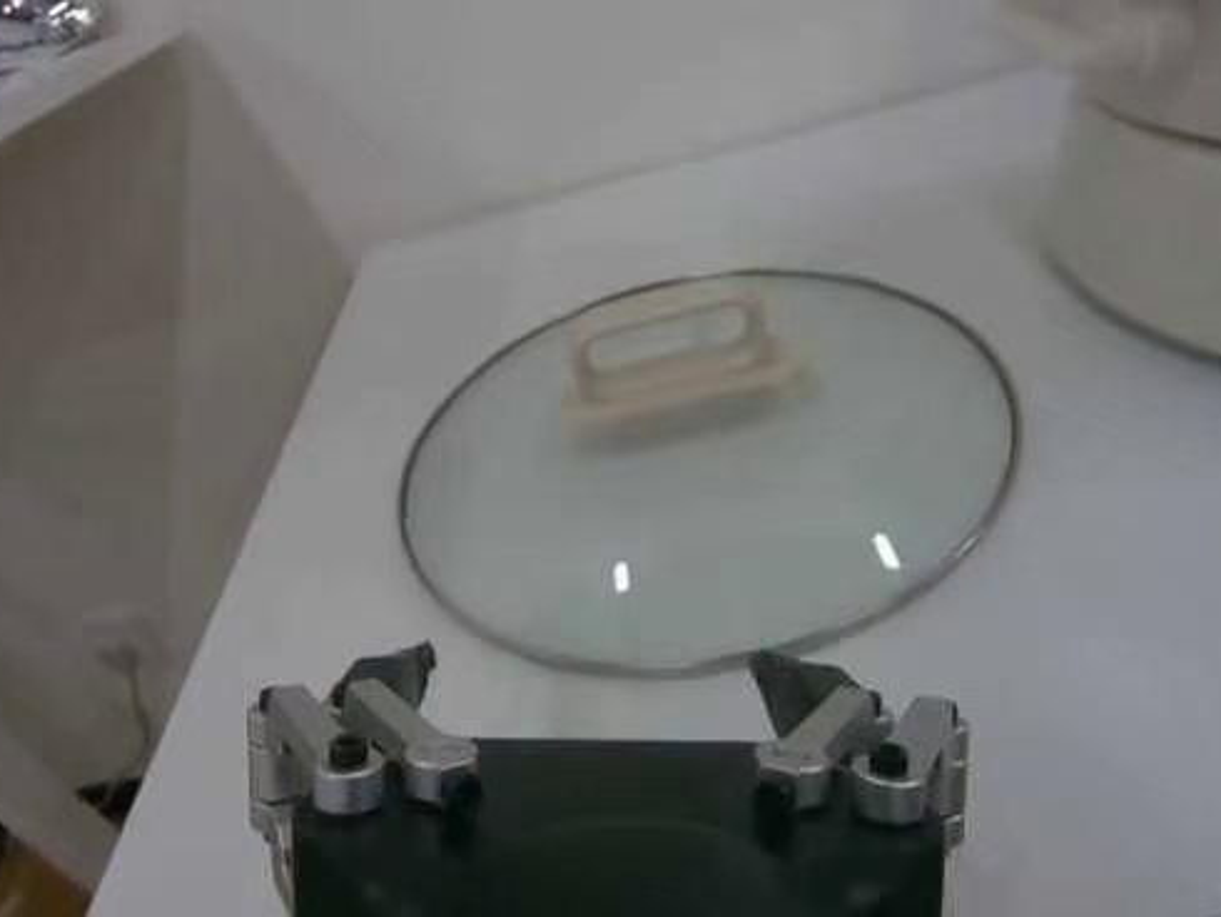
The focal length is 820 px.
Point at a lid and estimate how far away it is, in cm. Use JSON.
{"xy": [713, 469], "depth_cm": 36.0}
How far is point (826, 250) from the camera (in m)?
0.49
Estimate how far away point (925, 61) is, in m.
0.61
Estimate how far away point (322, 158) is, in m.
0.66
